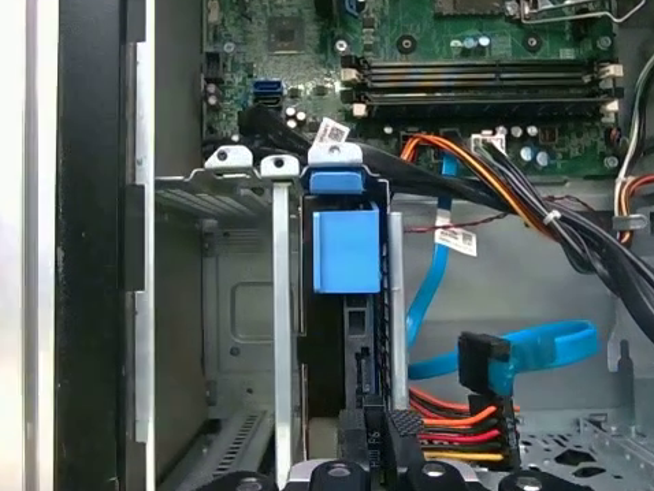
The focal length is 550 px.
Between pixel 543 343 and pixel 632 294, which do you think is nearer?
pixel 543 343

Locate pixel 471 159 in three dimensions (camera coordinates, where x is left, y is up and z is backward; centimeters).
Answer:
(-7.1, 4.3, -26.5)

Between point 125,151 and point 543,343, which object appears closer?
point 125,151

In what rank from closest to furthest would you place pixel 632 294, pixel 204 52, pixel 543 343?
pixel 543 343 < pixel 632 294 < pixel 204 52

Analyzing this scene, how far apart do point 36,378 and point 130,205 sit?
0.228m

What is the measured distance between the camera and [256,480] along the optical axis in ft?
0.357

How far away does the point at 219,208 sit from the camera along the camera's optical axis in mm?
275

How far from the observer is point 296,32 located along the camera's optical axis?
317 millimetres

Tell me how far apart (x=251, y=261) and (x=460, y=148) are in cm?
13.9

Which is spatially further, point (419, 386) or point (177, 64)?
point (419, 386)

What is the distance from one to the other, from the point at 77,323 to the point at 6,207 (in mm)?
226

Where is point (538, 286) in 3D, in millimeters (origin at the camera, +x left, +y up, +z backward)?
(-129, -25, -329)

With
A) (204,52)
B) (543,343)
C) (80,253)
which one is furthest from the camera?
(204,52)

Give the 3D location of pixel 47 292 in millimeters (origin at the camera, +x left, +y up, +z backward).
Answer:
(171, -28, -337)

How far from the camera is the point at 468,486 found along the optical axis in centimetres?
10.9

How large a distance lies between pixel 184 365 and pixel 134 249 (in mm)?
123

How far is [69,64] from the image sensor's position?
0.160 meters

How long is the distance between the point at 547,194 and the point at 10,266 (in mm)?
330

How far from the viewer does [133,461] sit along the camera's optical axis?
0.162 m

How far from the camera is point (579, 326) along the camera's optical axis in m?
0.192

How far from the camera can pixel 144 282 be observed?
6.46 inches

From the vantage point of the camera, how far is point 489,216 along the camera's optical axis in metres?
0.274

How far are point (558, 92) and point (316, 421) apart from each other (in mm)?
239
